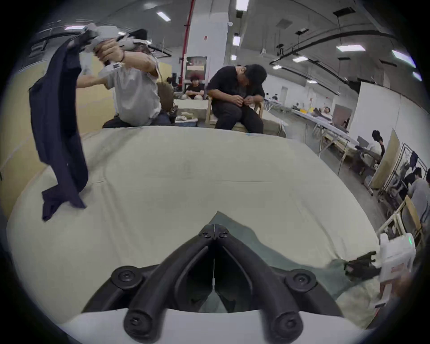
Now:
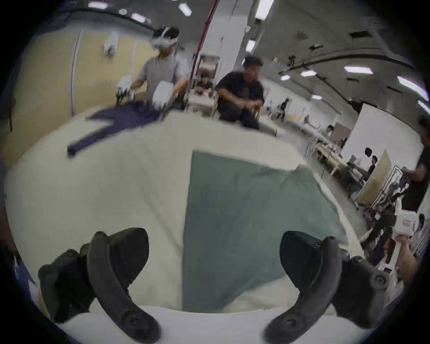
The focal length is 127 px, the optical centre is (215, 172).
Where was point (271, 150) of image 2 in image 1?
[287, 158]
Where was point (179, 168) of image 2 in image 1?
[161, 231]
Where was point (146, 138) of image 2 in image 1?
[120, 176]
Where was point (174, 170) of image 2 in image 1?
[154, 237]
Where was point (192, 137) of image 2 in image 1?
[181, 161]
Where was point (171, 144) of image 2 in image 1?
[151, 182]
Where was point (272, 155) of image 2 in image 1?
[291, 167]
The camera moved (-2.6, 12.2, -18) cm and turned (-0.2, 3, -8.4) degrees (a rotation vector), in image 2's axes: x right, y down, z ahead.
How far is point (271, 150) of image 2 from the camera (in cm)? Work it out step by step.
Same point in image 1: (287, 158)
Lens distortion: too large to triangulate
Depth: about 78.3 cm
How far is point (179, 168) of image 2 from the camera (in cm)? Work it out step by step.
Same point in image 1: (161, 231)
Lens distortion: too large to triangulate
Depth: about 41.5 cm
